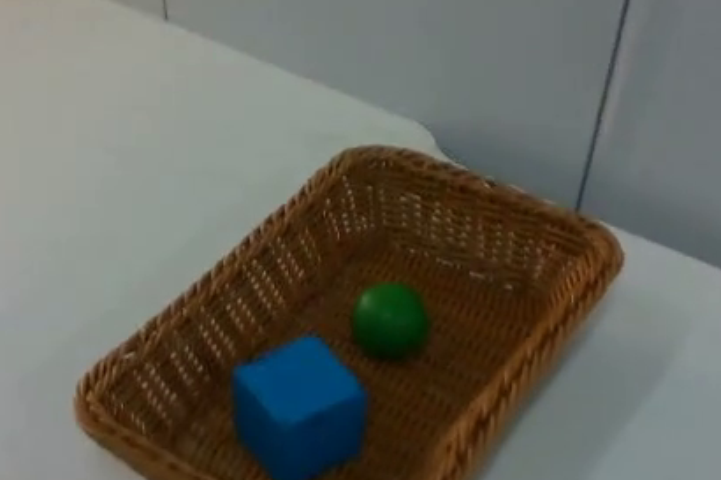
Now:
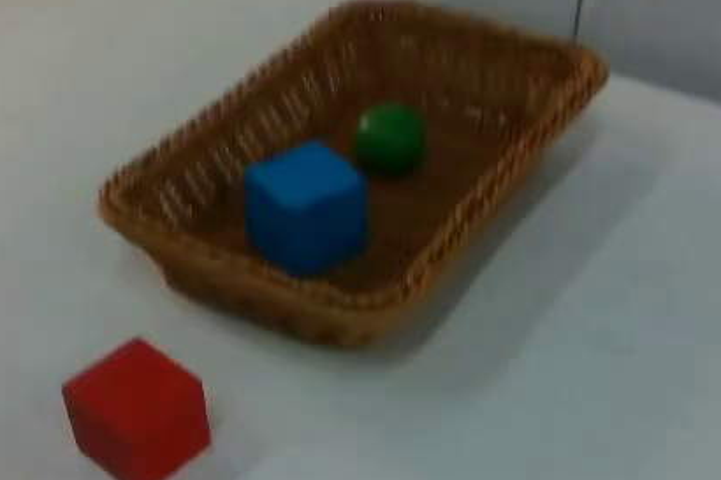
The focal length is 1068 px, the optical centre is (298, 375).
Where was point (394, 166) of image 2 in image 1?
[394, 349]
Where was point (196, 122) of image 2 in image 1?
[184, 299]
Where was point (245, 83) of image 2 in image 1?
[238, 251]
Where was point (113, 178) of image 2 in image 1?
[93, 373]
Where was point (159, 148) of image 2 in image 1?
[144, 332]
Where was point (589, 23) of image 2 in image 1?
[602, 168]
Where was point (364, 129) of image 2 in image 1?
[365, 307]
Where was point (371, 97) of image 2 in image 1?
[371, 250]
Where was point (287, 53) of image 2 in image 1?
[284, 214]
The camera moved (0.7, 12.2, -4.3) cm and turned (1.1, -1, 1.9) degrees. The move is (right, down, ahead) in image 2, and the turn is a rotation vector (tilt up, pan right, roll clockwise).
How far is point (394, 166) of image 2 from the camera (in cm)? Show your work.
In image 1: (394, 349)
Lens distortion: small
Without the rotation = (394, 349) rotated by (-1.1, 1, -1.9) degrees = (412, 366)
Parallax in y = 366 - 166 = 200 px
Pixels from centre = 366 - 375 = -9 px
Depth = (focal length · move down - pixels from centre · move ahead) / parallax = (1068 · 12.2 - (-9) · (-4.3)) / 200 = (13029.6 - 38.7) / 200 = 12990.9 / 200 = 65.0 cm
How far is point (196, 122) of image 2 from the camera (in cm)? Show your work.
In image 1: (184, 299)
Lens distortion: small
Without the rotation = (184, 299) rotated by (-1.1, 1, -1.9) degrees = (201, 323)
Parallax in y = 323 - 122 = 201 px
Pixels from centre = 323 - 375 = -52 px
Depth = (focal length · move down - pixels from centre · move ahead) / parallax = (1068 · 12.2 - (-52) · (-4.3)) / 201 = (13029.6 - 223.6) / 201 = 12806 / 201 = 63.7 cm
